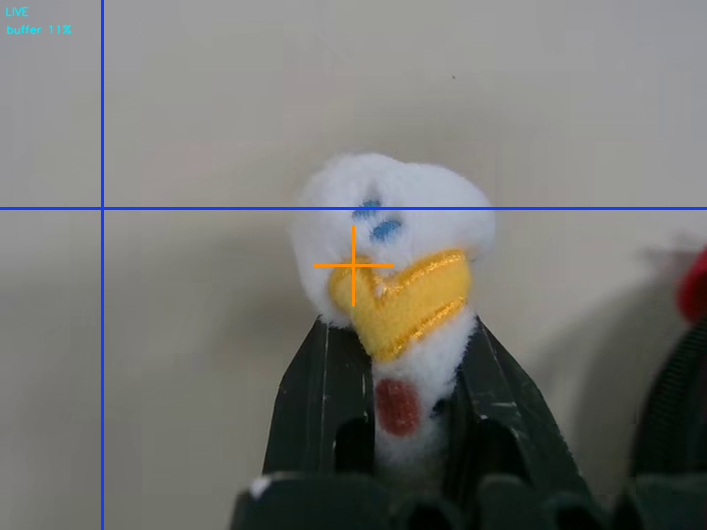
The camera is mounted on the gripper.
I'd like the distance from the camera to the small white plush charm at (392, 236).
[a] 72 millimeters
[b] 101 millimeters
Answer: [a]
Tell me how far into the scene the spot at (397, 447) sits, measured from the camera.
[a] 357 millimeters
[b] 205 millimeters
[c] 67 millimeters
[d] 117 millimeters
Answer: [c]
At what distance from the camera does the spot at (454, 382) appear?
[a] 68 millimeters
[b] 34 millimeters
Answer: [a]
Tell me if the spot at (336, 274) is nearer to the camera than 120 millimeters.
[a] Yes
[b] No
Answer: [a]
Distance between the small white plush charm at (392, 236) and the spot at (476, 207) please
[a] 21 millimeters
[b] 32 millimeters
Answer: [a]
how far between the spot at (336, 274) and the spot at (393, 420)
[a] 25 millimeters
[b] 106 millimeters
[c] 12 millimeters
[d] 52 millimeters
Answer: [a]
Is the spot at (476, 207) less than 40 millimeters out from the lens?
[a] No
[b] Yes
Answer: [a]
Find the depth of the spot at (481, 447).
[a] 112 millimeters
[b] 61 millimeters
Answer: [b]
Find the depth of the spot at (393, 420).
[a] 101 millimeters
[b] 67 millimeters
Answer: [b]
